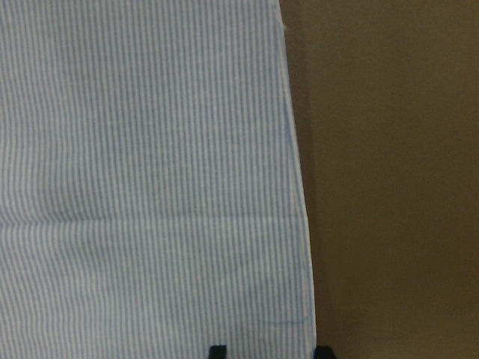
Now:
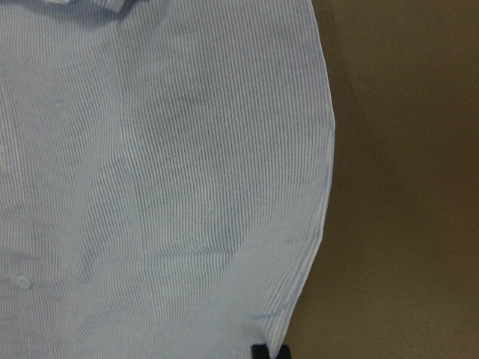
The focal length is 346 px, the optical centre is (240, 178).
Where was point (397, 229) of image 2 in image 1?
[360, 199]
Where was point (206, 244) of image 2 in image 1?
[54, 212]
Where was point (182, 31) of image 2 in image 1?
out of view
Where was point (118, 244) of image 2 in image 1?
out of view
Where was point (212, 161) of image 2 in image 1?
[71, 68]
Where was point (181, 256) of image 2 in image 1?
[10, 229]
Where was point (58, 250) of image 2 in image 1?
out of view
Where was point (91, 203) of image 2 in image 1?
out of view
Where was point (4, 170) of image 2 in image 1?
out of view
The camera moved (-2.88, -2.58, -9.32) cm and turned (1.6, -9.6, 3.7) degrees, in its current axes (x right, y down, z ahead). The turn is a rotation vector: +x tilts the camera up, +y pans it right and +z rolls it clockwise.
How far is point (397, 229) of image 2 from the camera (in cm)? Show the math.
In image 1: (360, 199)
Lens distortion: small
With the camera's turn undone = (360, 199) rotated by (-1.6, 9.6, -3.7) degrees = (431, 200)
Shift in x = 431 - 397 = 34 px
Pixels from centre = 431 - 240 = 191 px
Depth = (focal length * move right - pixels from centre * move ahead) / shift = (346 * (-2.88) - 191 * (-9.32)) / 34 = (-996.48 - (-1780.12)) / 34 = 783.64 / 34 = 23.0 cm
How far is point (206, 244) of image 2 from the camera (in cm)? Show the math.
In image 1: (54, 212)
Lens distortion: small
With the camera's turn undone = (54, 212) rotated by (-1.6, 9.6, -3.7) degrees = (125, 228)
Shift in x = 125 - 206 = -81 px
Pixels from centre = 125 - 240 = -115 px
Depth = (focal length * move right - pixels from centre * move ahead) / shift = (346 * (-2.88) - (-115) * (-9.32)) / (-81) = (-996.48 - 1071.8) / (-81) = -2068.28 / (-81) = 25.5 cm
